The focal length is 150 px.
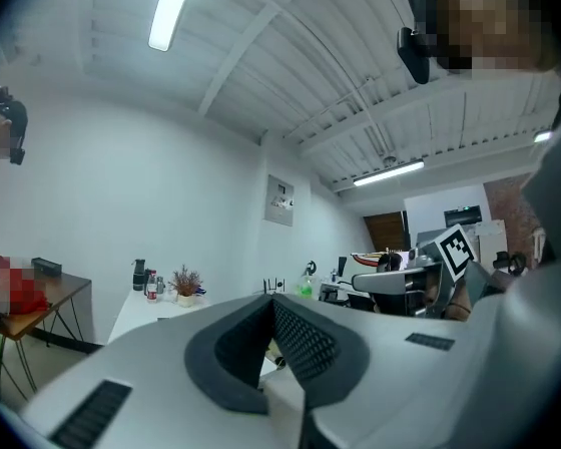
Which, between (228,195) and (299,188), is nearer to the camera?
(228,195)

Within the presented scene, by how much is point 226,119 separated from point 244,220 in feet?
5.621

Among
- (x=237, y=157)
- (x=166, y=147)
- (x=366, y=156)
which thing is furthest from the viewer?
(x=366, y=156)

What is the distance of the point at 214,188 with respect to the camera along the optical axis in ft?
6.102

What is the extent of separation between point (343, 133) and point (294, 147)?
992mm

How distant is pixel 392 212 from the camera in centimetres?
566.0

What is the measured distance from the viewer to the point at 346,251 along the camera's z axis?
14.391 feet

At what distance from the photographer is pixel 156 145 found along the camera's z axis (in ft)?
4.463

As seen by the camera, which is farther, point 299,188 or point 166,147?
point 299,188

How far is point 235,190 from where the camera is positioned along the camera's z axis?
207.3 cm

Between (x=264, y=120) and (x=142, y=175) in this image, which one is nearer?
(x=142, y=175)

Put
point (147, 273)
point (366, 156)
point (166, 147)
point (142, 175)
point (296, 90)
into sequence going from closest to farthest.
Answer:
point (147, 273), point (142, 175), point (166, 147), point (296, 90), point (366, 156)

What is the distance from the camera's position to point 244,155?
225.3 cm

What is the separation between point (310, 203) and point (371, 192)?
8.636ft

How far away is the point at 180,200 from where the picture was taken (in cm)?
154.9

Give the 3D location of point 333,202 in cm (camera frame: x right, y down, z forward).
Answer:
(152.3, -61.8, 418.2)

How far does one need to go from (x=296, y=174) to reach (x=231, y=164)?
1152 mm

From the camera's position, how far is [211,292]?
166.5cm

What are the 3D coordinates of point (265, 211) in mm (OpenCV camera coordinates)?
(-201, -174, 2066)

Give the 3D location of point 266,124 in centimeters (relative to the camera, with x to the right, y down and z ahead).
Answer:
(-23.3, -172.7, 229.0)

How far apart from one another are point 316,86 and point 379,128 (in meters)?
1.399

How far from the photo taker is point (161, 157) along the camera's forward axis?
1407 millimetres

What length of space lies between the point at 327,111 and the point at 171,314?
2998 millimetres
